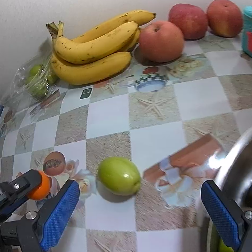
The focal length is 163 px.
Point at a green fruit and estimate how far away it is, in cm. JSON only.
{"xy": [119, 176], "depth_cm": 15.3}
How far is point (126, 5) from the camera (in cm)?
26.3
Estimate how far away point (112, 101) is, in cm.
23.8
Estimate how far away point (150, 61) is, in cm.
25.9
